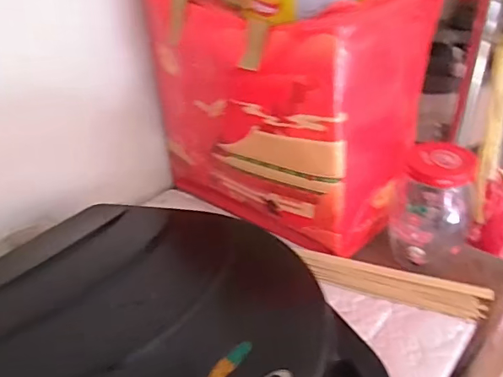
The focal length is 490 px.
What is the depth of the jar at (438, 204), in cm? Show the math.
Edge pixels: (442, 141), (421, 266)
Actual size ≈ 16.6 cm
Size in the image = sqrt((442 - 421)^2 + (266 - 141)^2) = 127 px
Distance = focal length * actual size / size in the image = 490 * 16.6 / 127 = 64.0 cm
